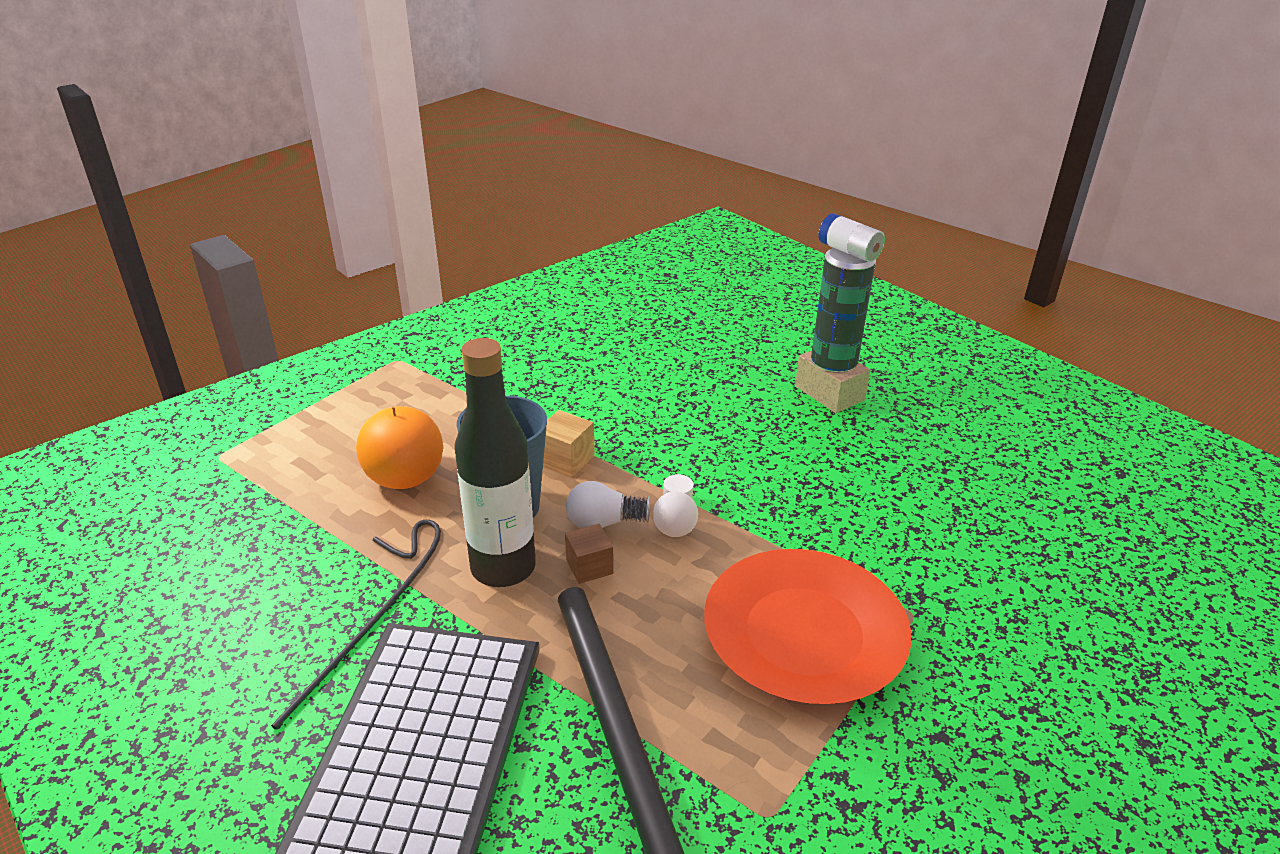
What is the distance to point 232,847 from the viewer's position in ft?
2.131

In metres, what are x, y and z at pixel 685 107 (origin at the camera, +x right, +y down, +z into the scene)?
(0.204, -1.433, 4.271)

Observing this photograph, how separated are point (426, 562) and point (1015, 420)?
66.0 cm

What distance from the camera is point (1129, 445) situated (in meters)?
1.032

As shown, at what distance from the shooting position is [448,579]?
0.856m

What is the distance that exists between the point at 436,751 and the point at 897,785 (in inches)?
13.25

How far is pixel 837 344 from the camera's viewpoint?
1036mm

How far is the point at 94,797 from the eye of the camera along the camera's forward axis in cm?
67.9

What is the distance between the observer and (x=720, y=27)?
13.026 ft

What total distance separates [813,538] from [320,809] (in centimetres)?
48.6

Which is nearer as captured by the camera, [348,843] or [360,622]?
[348,843]

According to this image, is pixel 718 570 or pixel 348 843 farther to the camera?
pixel 718 570

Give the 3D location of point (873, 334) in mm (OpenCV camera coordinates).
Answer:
(298, -118, 1217)

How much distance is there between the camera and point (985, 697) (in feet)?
2.488

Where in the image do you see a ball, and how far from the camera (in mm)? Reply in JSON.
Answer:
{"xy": [675, 514], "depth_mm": 878}

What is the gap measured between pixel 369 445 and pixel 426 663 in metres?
0.247

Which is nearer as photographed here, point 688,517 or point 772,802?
point 772,802

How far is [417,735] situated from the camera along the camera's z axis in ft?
2.312
